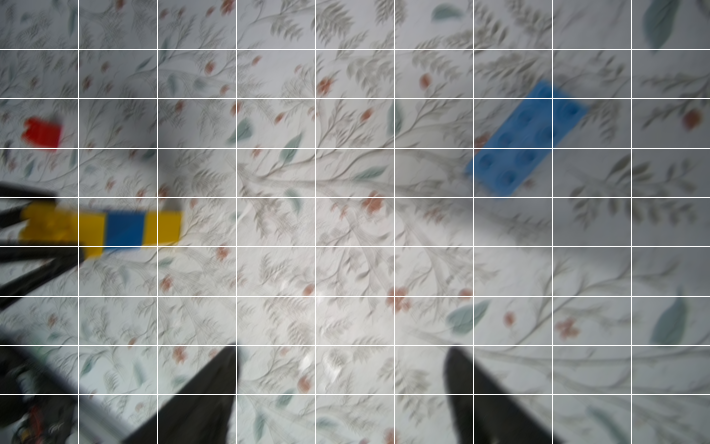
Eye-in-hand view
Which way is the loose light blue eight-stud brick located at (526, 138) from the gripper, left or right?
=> right
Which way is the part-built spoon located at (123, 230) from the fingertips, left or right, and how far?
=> 0.196 m left
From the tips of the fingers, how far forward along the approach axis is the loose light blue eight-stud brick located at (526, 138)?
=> 0.100 m
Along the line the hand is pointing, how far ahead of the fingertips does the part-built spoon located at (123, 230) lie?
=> 0.127 m
